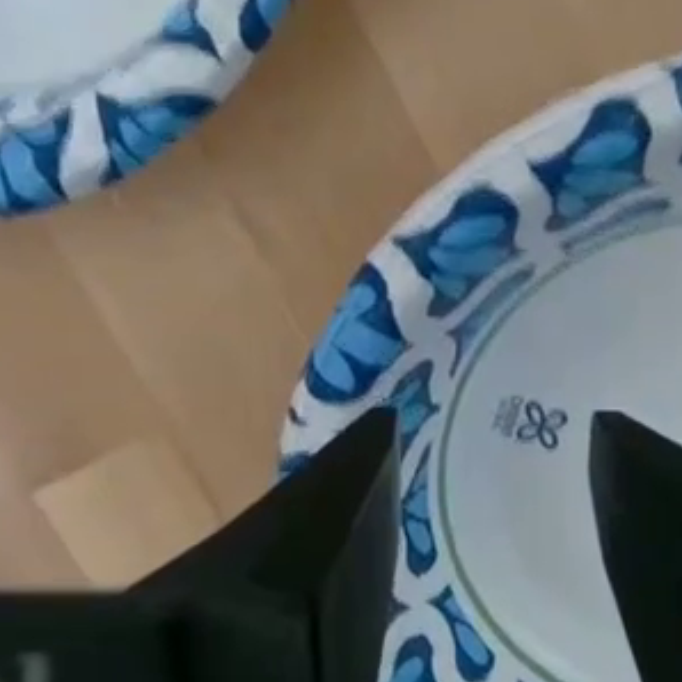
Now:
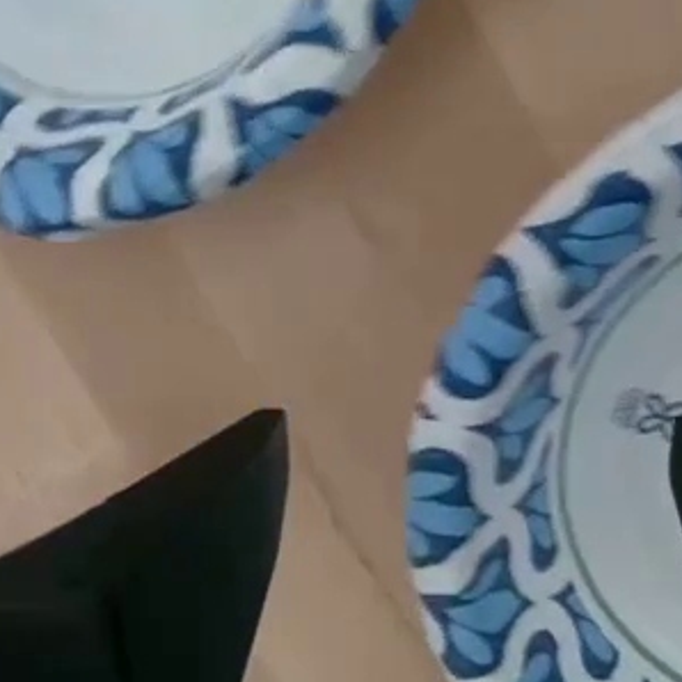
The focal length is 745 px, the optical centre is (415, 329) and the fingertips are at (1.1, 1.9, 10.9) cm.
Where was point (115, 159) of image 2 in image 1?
out of view
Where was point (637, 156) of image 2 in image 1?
[499, 172]
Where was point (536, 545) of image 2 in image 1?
[413, 550]
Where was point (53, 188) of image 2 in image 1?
out of view
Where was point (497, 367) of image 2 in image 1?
[365, 373]
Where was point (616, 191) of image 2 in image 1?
[481, 204]
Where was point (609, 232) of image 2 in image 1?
[475, 244]
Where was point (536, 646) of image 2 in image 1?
[409, 650]
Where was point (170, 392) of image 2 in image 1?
[51, 395]
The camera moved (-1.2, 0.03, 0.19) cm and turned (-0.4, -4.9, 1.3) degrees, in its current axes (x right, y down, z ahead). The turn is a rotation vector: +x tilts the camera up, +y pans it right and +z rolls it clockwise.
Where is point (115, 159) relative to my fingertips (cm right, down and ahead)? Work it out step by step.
In image 1: out of view, so can't triangulate
Depth by eye ≈ 14.0 cm
Right of the camera = (x − centre x) × depth ÷ focal length = (115 − 415) × 14.0 ÷ 745 = -5.6 cm
Down from the camera = (y − centre y) × depth ÷ focal length = (159 − 329) × 14.0 ÷ 745 = -3.2 cm
Offset = (right, down, depth) − fingertips = (-5.6, -3.2, 14.0) − (1.1, 1.9, 10.9) = (-6.7, -5.1, 3.1) cm
Between the fingers? no
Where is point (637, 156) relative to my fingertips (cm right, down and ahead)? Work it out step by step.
In image 1: (499, 172)
Lens distortion: small
With the camera's turn undone = (499, 172) rotated by (0.4, 4.9, -1.3) degrees = (561, 162)
Shift in x = 561 − 637 = -76 px
Pixels from centre = 561 − 415 = 146 px
Depth = (focal length × move right − pixels from centre × move ahead) ÷ shift = (745 × (-1.2) − 146 × 0.19) ÷ (-76) = (-894 − 27.74) ÷ (-76) = -921.74 ÷ (-76) = 12.1 cm
Right of the camera = (x − centre x) × depth ÷ focal length = (637 − 415) × 12.1 ÷ 745 = 3.6 cm
Down from the camera = (y − centre y) × depth ÷ focal length = (156 − 329) × 12.1 ÷ 745 = -2.8 cm
Offset = (right, down, depth) − fingertips = (3.6, -2.8, 12.1) − (1.1, 1.9, 10.9) = (2.5, -4.7, 1.2) cm
Between the fingers? no
